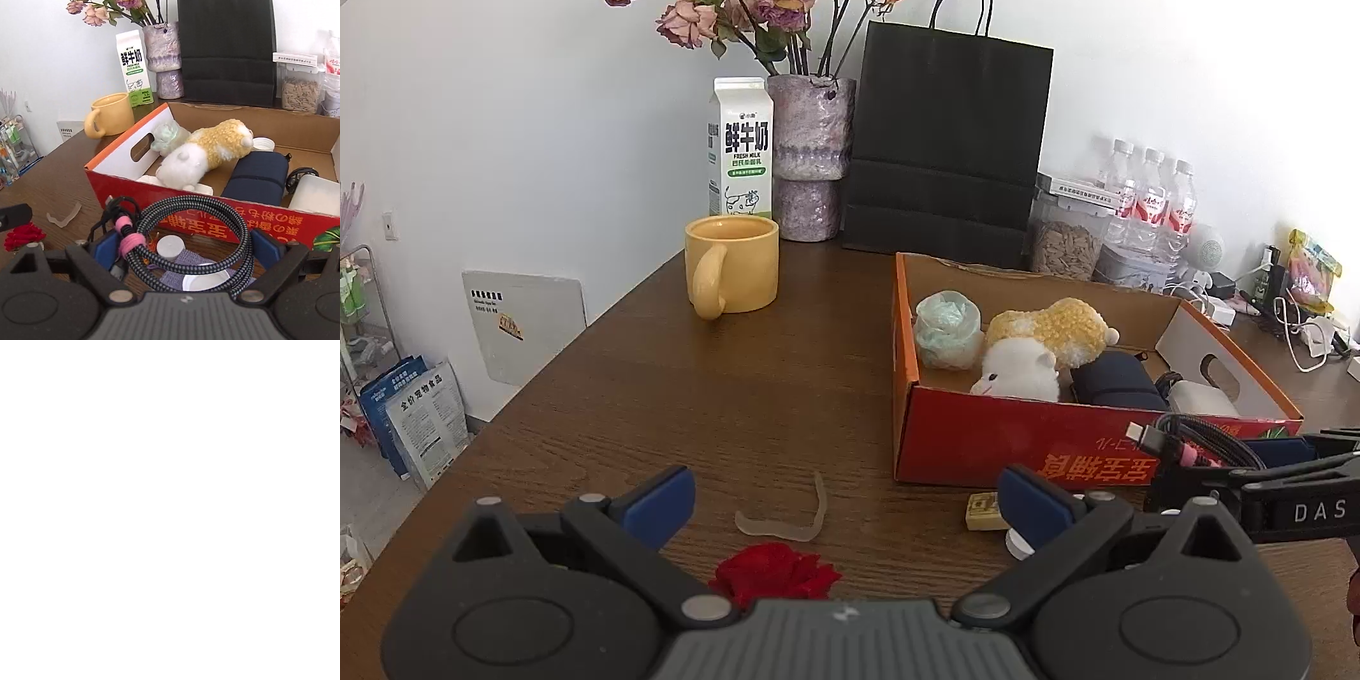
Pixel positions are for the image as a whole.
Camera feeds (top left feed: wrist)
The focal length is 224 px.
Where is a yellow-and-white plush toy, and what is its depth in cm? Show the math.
Position in the image: (205, 153)
Edge pixels: (190, 134), (213, 169)
Span in the image = √((213 - 190)² + (169 - 134)²) = 42 px
True span ≈ 5.9 cm
Distance from the camera = focal length · true span / span in the image = 224 · 5.9 / 42 = 31.5 cm
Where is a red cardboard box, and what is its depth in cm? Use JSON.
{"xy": [277, 222], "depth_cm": 17.8}
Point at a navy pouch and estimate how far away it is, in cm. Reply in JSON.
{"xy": [259, 177], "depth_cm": 25.2}
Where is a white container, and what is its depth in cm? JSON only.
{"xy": [319, 195], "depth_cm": 21.0}
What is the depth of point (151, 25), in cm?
51.1
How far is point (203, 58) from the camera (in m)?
0.534
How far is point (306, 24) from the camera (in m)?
0.435
